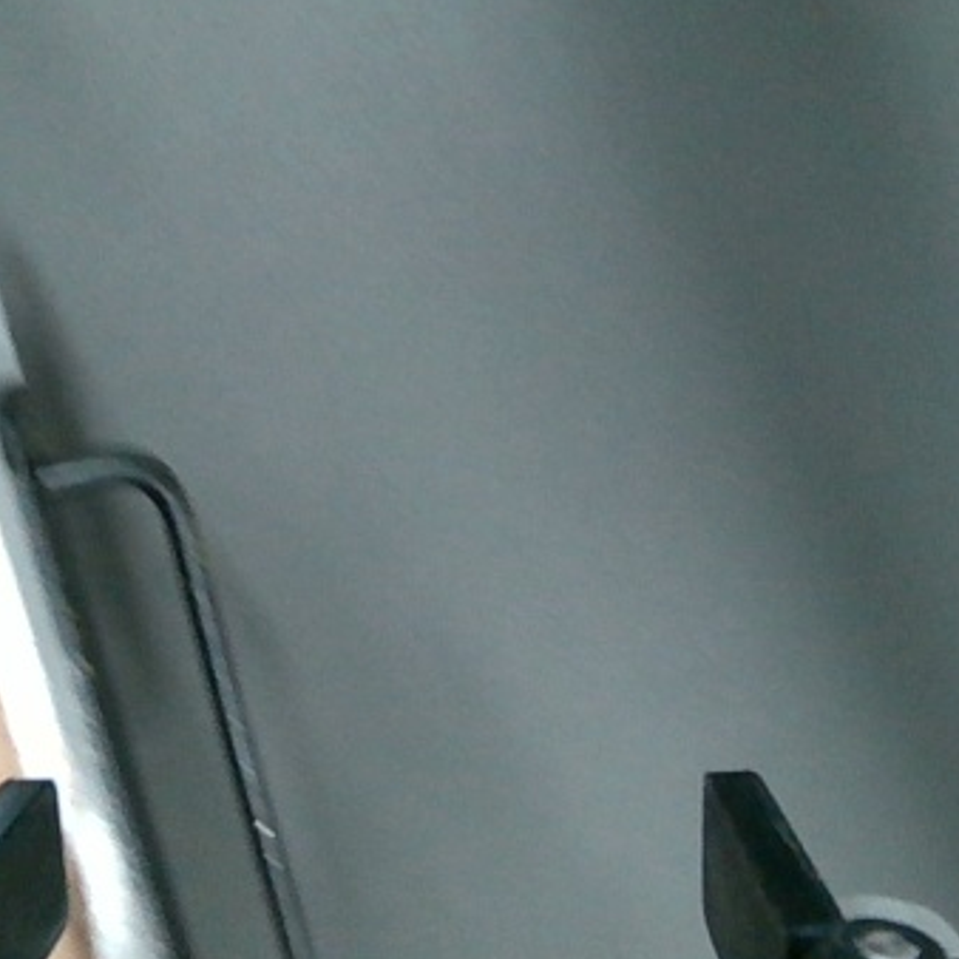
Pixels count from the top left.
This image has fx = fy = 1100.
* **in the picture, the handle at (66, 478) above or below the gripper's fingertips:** Above.
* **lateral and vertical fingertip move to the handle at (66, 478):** 7.8 centimetres to the left, then 4.4 centimetres up.
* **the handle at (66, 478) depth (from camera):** 24.9 centimetres.
